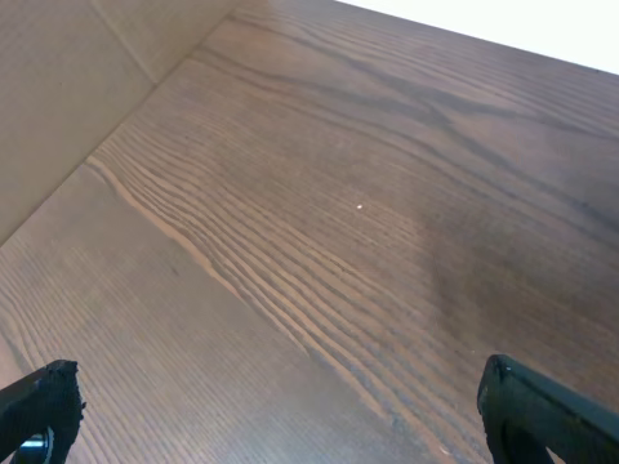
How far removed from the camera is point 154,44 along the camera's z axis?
1.679 feet

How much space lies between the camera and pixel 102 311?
394 mm

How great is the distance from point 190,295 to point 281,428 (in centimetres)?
14.3

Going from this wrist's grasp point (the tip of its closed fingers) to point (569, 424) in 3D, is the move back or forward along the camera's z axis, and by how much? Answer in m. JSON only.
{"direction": "back", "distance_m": 0.023}

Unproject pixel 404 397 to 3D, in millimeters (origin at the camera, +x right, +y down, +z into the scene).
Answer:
(67, 119, 307)

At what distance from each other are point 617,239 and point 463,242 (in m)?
0.104

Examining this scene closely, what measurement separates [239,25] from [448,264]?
418mm

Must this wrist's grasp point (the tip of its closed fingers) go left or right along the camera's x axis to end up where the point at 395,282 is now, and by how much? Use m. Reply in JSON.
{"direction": "right", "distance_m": 0.078}

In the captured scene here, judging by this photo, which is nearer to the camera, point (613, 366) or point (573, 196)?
point (613, 366)

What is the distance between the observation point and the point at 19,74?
1.346 feet

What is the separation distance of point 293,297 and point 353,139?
0.170 meters

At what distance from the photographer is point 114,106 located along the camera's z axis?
0.506 m

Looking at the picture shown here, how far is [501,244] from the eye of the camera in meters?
0.344

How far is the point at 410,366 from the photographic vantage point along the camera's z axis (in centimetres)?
31.6

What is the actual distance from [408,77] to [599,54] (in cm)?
16.5

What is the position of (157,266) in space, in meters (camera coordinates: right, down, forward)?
(-0.150, 0.034, 0.403)

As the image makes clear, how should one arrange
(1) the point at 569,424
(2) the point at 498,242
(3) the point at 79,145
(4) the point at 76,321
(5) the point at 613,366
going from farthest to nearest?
1. (3) the point at 79,145
2. (4) the point at 76,321
3. (2) the point at 498,242
4. (5) the point at 613,366
5. (1) the point at 569,424

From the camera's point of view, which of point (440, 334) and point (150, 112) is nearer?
point (440, 334)

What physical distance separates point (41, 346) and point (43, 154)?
22.4 cm

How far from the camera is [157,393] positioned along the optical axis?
34.5 cm

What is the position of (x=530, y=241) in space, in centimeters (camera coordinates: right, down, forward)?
(17.0, 0.8, 34.0)

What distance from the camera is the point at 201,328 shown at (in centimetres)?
36.4

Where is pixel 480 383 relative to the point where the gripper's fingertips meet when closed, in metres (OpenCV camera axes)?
(0.128, 0.072, 0.207)

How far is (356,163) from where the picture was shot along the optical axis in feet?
1.340

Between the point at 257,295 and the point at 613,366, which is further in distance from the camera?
the point at 257,295

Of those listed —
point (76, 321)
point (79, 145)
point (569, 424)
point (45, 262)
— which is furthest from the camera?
point (79, 145)

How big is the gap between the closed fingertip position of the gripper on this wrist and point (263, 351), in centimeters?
25.8
